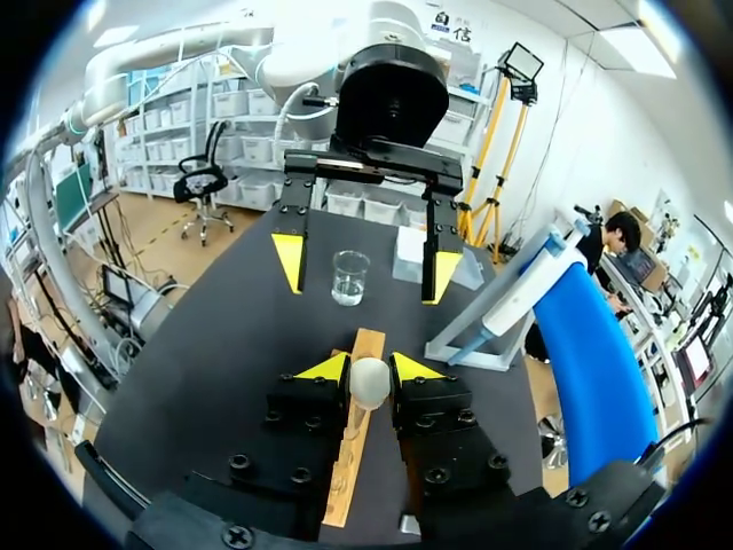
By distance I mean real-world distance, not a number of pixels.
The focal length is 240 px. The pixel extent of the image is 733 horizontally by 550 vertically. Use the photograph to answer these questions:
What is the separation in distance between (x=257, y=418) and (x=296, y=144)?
1.807 metres

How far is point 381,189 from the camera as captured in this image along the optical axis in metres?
2.029

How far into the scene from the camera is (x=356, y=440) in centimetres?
18.9

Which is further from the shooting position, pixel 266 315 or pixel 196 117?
pixel 196 117

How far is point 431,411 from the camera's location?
6.7cm

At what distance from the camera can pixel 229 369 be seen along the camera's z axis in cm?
29.4

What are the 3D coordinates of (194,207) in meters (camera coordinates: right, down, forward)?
(-1.939, -0.649, 2.072)

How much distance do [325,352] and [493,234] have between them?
7.773 ft

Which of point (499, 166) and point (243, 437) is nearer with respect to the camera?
point (243, 437)

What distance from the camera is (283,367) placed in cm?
32.1

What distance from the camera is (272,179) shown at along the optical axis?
1.979 metres

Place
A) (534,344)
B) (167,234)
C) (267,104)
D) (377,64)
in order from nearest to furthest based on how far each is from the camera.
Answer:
(377,64) < (534,344) < (267,104) < (167,234)

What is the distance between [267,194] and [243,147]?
0.529 metres

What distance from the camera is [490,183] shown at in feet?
6.603

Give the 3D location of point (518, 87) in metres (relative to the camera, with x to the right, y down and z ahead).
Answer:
(1.145, -1.399, 1.223)

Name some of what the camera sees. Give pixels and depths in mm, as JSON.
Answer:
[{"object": "pale round stopper", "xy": [369, 382], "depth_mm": 86}]

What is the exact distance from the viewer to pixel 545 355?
1.269 meters

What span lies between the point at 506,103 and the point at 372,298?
2.216 meters
